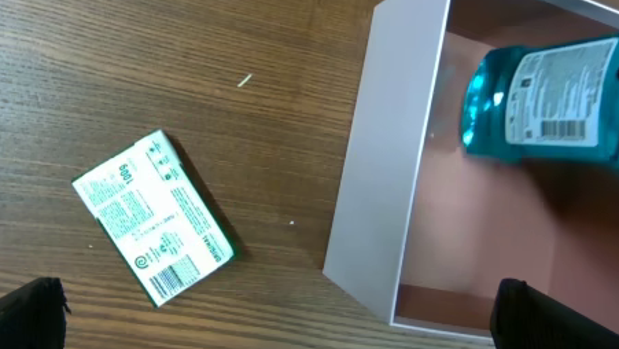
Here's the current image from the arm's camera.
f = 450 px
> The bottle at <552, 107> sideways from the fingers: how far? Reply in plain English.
14.8 cm to the right or so.
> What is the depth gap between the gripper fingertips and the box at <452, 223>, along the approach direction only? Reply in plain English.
Roughly 19.5 cm ahead of the tips.
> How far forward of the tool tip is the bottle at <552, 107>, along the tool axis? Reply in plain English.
Approximately 15.3 cm.
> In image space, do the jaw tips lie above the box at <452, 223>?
No.
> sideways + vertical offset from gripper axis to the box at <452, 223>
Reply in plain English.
Move the gripper 12.5 cm to the right and 12.4 cm down.
